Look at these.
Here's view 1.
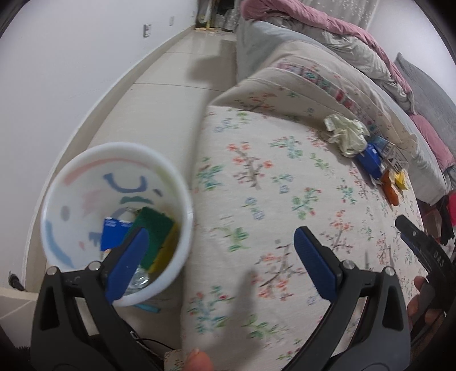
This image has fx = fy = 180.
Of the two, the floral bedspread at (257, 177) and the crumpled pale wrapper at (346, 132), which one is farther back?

Given the floral bedspread at (257, 177) and the crumpled pale wrapper at (346, 132), the farther one from the lens is the crumpled pale wrapper.

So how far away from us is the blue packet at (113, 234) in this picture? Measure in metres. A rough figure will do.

The image puts the blue packet at (113, 234) at a depth of 0.23 meters.

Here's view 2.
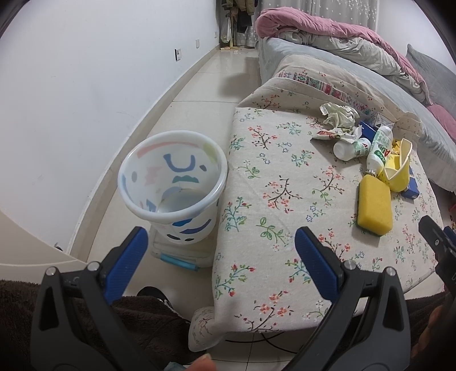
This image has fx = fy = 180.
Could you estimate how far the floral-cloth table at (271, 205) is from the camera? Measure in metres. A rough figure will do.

The depth at the floral-cloth table at (271, 205) is 0.22 meters.

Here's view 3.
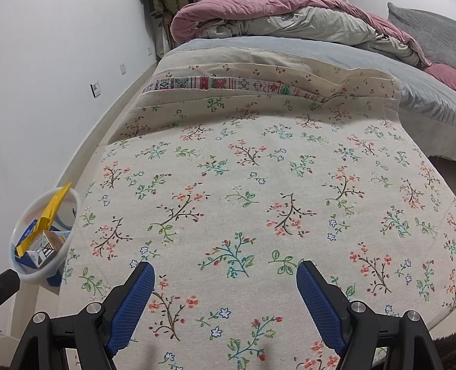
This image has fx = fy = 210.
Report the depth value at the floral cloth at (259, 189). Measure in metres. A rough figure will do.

The z-distance from the camera to the floral cloth at (259, 189) is 0.25 meters.

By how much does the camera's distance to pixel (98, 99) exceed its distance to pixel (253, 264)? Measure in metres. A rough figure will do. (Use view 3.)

Depth-wise, pixel (98, 99) exceeds pixel (253, 264) by 0.86 meters.

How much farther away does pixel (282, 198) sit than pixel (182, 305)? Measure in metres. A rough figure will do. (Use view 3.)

Pixel (282, 198) sits deeper in the scene than pixel (182, 305), by 0.08 meters.

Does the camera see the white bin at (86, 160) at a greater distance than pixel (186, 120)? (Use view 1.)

No.

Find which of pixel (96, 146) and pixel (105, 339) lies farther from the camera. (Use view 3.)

Between pixel (96, 146) and pixel (105, 339), the one lying at greater depth is pixel (96, 146).

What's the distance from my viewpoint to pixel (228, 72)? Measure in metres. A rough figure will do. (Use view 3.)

Pixel (228, 72) is at a depth of 0.34 meters.

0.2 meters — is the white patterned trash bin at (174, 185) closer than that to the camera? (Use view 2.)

No.

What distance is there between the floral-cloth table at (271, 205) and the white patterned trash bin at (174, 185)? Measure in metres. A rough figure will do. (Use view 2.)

Measured in 3D, the distance from the floral-cloth table at (271, 205) to the white patterned trash bin at (174, 185) is 0.29 meters.

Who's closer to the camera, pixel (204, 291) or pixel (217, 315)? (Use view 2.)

Weighing pixel (204, 291) against pixel (217, 315) for camera distance, the nearer is pixel (217, 315).

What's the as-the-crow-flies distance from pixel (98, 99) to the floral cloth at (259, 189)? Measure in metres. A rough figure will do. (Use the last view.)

A string stretched from pixel (98, 99) to the floral cloth at (259, 189) would measure 1.25 meters.

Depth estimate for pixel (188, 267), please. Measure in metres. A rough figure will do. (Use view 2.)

The distance between the lens and pixel (188, 267) is 0.35 meters.

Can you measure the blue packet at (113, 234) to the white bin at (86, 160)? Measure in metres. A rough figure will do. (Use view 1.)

As the crow flies, the blue packet at (113, 234) to the white bin at (86, 160) is 0.12 meters.

